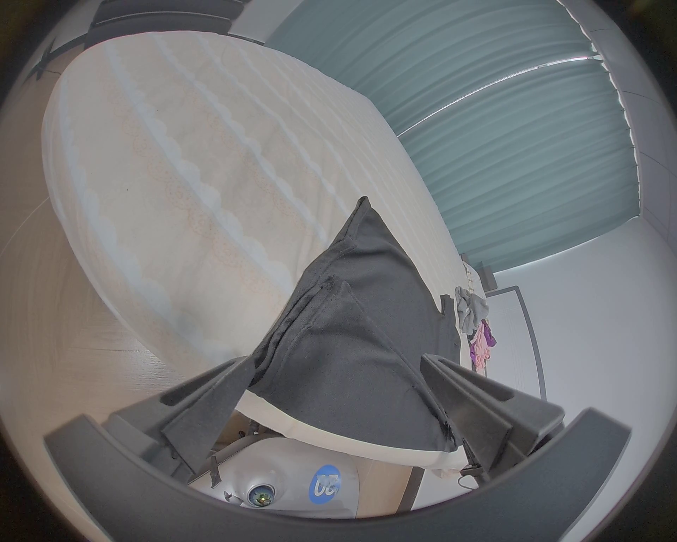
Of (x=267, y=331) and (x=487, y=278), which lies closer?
(x=267, y=331)

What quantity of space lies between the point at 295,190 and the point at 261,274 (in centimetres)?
10.9

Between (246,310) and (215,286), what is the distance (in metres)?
0.03

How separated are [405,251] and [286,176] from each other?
291mm

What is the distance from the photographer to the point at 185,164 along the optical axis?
10.8 centimetres

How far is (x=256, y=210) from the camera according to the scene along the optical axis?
0.501ft

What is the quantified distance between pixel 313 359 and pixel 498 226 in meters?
2.06

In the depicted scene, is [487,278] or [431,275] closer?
[431,275]

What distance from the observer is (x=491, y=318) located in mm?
1312

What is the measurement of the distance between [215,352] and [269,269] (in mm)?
77

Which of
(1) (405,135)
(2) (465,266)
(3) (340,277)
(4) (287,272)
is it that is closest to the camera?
(4) (287,272)

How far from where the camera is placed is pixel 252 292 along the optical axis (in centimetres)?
13.3

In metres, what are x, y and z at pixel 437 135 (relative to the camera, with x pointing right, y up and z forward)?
(0.802, 1.105, 1.162)

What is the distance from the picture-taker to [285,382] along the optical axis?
0.12 metres

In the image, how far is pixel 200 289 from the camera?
0.348 ft

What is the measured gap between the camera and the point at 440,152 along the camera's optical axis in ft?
4.05

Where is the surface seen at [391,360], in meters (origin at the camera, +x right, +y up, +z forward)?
(0.070, -0.117, 0.223)

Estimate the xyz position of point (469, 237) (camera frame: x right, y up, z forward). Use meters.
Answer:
(1.321, 0.342, 1.596)

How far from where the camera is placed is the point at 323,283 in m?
0.18

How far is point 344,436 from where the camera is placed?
148 millimetres

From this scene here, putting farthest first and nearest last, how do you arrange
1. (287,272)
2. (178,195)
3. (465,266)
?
(465,266) > (287,272) > (178,195)

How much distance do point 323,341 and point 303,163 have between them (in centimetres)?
21.4

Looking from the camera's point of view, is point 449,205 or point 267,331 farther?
point 449,205
